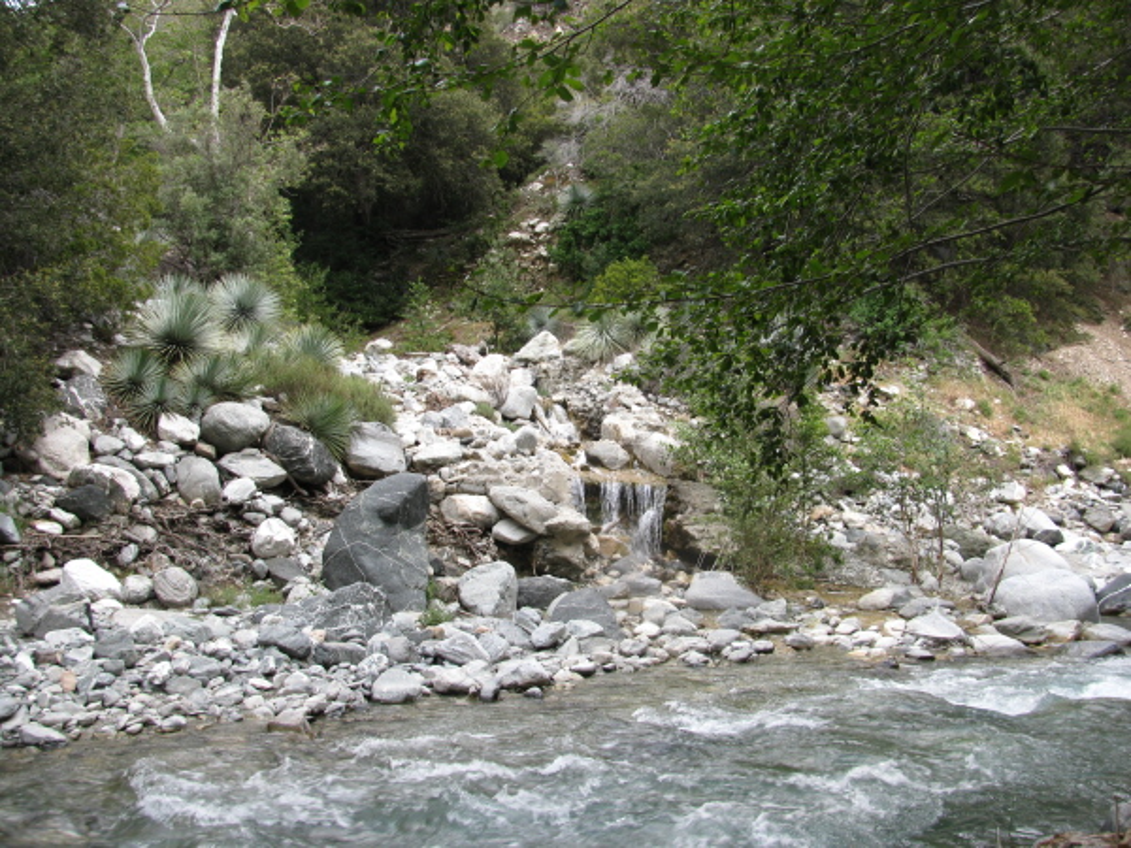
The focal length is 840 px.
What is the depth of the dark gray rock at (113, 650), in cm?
578.5
